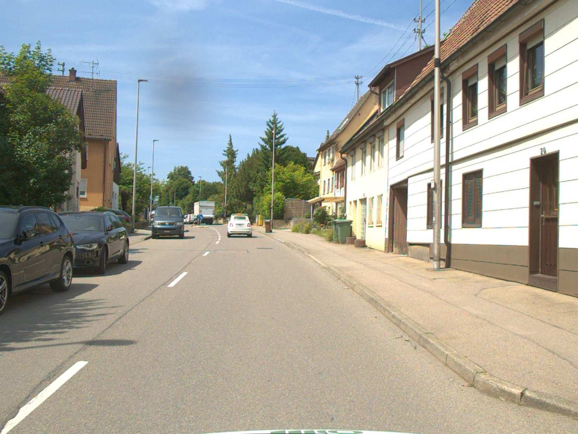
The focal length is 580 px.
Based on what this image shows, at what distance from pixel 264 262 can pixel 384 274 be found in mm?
5737

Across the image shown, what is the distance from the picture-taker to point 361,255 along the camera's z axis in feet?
65.5

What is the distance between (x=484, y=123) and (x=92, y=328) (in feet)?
31.1

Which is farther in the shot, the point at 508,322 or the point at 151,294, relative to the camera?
the point at 151,294

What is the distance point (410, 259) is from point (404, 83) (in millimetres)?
8992

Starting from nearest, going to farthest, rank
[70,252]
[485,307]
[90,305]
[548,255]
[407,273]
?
[485,307], [90,305], [548,255], [70,252], [407,273]

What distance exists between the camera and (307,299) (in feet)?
34.9

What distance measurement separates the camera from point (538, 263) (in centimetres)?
1081

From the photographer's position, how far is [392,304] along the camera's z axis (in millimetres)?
9270

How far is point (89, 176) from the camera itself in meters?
46.4

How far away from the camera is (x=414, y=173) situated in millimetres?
18212

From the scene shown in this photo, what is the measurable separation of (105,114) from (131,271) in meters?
36.5

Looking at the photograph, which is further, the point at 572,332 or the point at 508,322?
the point at 508,322

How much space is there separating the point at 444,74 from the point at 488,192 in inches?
155

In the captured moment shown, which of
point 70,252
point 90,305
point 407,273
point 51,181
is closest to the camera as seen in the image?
point 90,305

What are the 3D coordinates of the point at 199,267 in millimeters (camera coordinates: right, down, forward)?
(-2506, 1362, 16433)

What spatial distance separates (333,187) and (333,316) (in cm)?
3968

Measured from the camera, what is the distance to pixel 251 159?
7541 centimetres

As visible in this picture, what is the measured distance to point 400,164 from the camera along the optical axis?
2020cm

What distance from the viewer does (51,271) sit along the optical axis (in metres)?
10.2

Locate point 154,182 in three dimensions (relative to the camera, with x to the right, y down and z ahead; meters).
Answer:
(-17.23, -4.19, 74.66)

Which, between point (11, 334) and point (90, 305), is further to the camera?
point (90, 305)

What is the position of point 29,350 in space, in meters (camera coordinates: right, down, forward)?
(-2.86, 1.41, 6.43)
